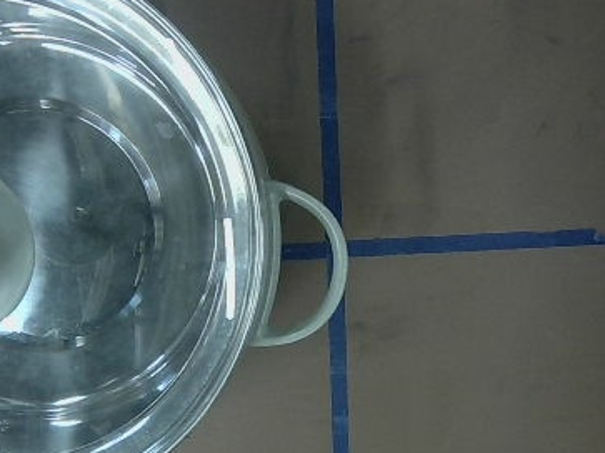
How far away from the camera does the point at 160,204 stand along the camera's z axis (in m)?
0.351

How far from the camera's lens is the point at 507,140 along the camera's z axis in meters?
0.456

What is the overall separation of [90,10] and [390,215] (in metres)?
0.213

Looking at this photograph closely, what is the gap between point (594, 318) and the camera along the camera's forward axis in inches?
18.32

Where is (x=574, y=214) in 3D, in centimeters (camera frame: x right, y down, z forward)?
(16.0, -0.7, 46.1)

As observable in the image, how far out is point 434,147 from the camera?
17.86 inches

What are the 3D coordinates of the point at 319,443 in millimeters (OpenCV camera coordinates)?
(10, 132, 461)

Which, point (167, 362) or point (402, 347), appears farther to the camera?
point (402, 347)

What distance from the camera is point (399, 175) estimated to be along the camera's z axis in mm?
454

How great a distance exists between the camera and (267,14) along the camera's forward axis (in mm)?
443

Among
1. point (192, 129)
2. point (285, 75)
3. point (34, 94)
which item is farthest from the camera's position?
point (285, 75)

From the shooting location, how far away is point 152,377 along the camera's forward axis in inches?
13.38

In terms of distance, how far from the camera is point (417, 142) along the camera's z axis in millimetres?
453

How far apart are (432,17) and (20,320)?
0.916 feet

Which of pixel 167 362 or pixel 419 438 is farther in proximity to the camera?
pixel 419 438

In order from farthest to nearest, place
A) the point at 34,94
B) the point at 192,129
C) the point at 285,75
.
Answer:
1. the point at 285,75
2. the point at 34,94
3. the point at 192,129

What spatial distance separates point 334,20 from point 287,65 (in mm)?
37

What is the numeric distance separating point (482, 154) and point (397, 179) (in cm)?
5.1

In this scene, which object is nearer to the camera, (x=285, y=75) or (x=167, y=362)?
(x=167, y=362)

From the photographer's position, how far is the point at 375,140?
45.2 cm

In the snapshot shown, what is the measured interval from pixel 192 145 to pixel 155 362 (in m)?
0.099

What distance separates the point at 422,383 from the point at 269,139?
0.172 meters

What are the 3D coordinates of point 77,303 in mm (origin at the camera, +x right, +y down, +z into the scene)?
(-104, 36, 352)
